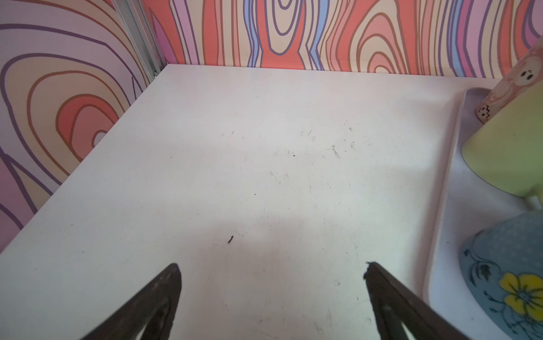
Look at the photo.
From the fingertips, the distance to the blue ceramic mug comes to 162 millimeters.
